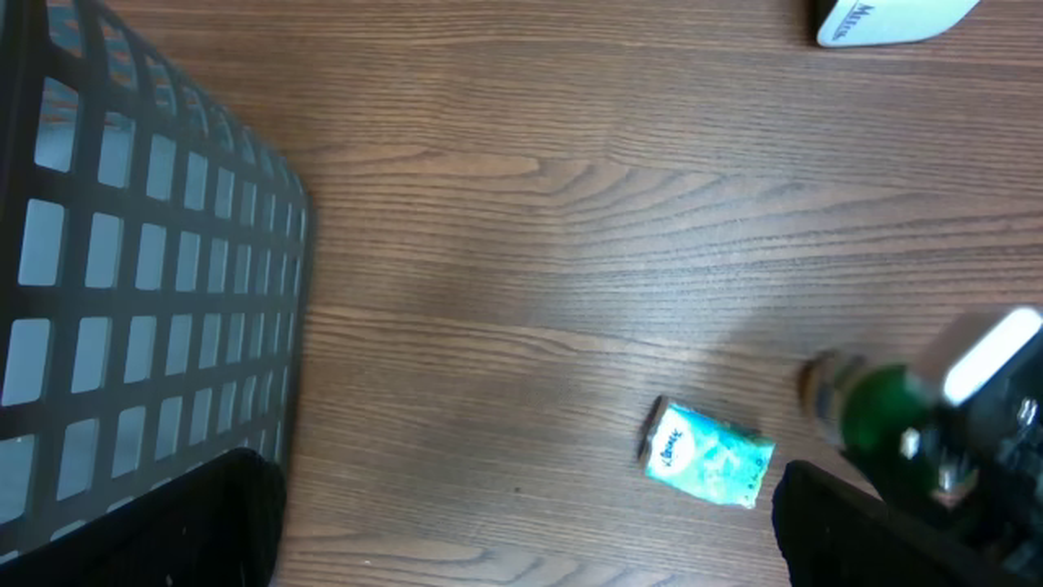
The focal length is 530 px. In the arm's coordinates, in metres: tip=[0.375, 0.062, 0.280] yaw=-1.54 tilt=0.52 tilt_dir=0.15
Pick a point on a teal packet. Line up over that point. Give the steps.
Teal packet: pixel (708, 457)
Going straight down, the gripper lands at: (549, 365)
Error right in the picture ≈ 0.103 m
Error up in the picture ≈ -0.056 m
Picture right, in the arm's axes = (cos(yaw), sin(yaw)) = (cos(-1.54), sin(-1.54)) = (0.031, -1.000)
Picture up, in the arm's axes = (-sin(yaw), cos(yaw)) = (1.000, 0.031)
Move = error right · picture right + error up · picture up = 0.103 · (0.031, -1.000) + (-0.056) · (1.000, 0.031) = (-0.053, -0.105) m
Target = tip + move = (0.375, 0.062) + (-0.053, -0.105) = (0.322, -0.043) m
Length of the move = √((-0.053)² + (-0.105)²) = 0.118 m
Lined up before moving (within 0.02 m)? 0.118 ≥ 0.02, so no
